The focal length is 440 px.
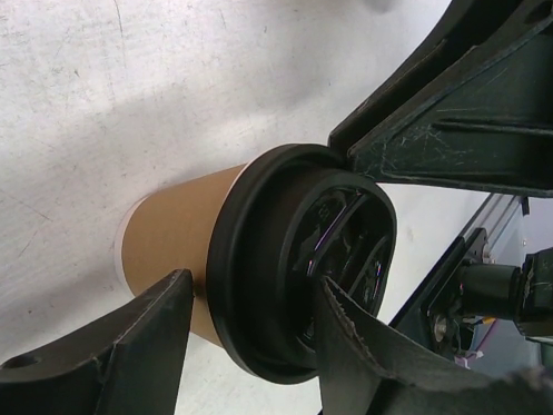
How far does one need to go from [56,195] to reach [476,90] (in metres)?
0.173

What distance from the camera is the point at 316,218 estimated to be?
14.7 centimetres

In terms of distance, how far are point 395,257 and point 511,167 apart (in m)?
0.248

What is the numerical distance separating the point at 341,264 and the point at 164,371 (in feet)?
0.253

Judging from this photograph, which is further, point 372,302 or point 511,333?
point 511,333

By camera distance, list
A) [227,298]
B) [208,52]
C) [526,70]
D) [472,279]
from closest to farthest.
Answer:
1. [227,298]
2. [526,70]
3. [208,52]
4. [472,279]

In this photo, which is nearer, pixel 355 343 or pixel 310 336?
pixel 355 343

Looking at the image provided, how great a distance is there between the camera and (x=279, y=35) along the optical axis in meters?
0.295

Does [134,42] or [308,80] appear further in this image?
[308,80]

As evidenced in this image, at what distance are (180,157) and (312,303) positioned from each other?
0.417 ft

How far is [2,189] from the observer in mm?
171

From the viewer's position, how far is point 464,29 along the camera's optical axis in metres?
0.189

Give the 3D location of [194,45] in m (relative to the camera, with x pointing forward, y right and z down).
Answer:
(0.243, -0.045, -0.089)

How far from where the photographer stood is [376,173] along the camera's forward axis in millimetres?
168

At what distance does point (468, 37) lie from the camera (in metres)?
0.190

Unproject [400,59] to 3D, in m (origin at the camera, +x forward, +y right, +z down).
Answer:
(0.421, 0.116, -0.139)

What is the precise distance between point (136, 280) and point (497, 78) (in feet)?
0.545

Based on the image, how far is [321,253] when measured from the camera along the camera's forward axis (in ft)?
0.480

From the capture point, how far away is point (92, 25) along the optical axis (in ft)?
0.658

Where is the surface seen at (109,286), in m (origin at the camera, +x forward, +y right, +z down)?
(0.203, -0.079, 0.037)

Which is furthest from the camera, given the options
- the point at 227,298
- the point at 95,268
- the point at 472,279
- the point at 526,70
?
the point at 472,279

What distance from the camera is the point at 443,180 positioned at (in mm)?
170

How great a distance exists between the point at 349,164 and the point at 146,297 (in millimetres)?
93
